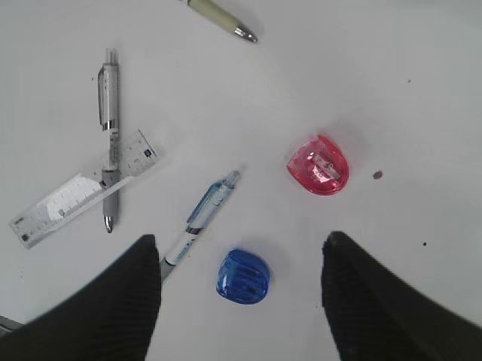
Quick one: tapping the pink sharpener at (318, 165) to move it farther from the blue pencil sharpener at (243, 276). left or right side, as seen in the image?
Left

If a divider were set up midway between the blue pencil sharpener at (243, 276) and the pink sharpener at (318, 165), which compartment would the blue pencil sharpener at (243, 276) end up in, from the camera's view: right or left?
Left

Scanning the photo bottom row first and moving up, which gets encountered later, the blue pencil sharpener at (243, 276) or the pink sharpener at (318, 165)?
The pink sharpener

